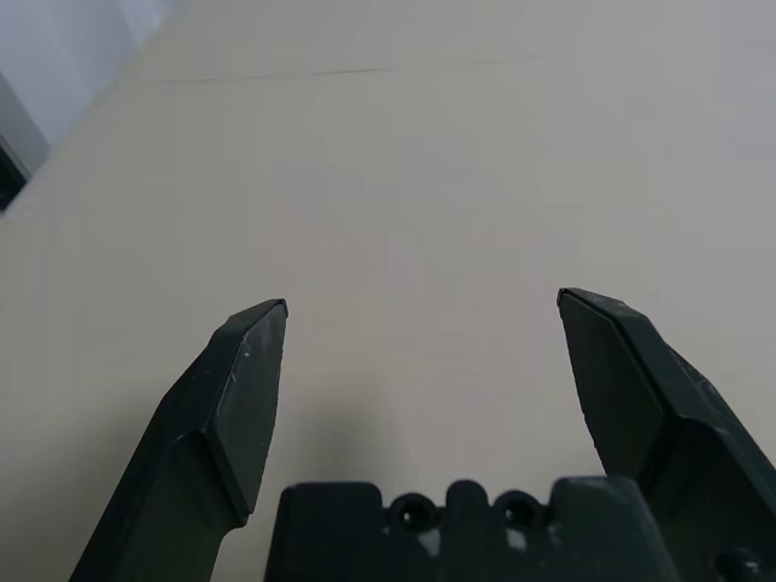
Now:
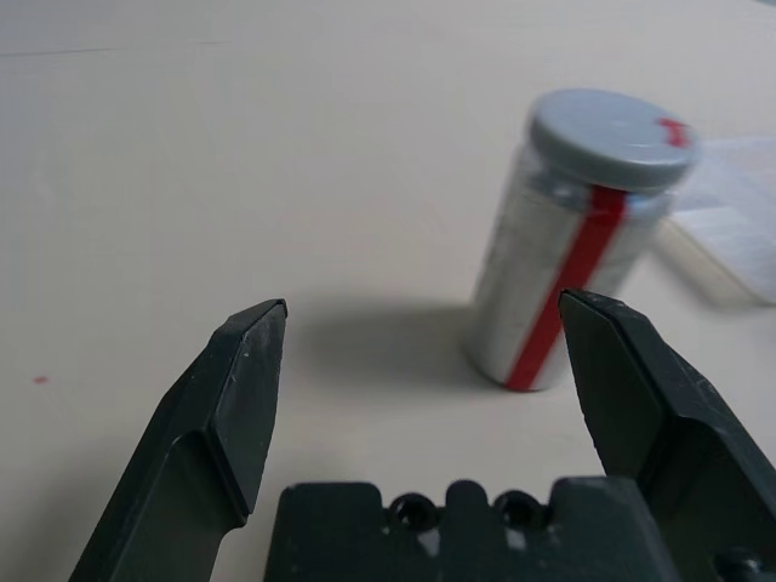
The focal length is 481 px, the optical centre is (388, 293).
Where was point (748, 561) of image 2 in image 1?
on the gripper
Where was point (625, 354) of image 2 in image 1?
on the gripper
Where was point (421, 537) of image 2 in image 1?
on the gripper
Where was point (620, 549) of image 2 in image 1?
on the gripper
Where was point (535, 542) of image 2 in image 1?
on the gripper
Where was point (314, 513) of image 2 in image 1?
on the gripper
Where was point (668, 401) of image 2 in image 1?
on the gripper
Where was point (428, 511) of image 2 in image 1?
on the gripper
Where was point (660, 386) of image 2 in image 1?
on the gripper
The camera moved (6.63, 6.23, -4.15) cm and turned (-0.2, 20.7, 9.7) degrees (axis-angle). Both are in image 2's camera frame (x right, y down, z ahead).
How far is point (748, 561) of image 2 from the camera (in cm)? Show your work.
Same point in image 1: it moves with the camera, so can't triangulate
Depth by eye ≈ 5.9 cm
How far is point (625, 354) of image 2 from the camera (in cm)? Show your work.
Same point in image 1: it moves with the camera, so can't triangulate
Depth by eye ≈ 9.1 cm
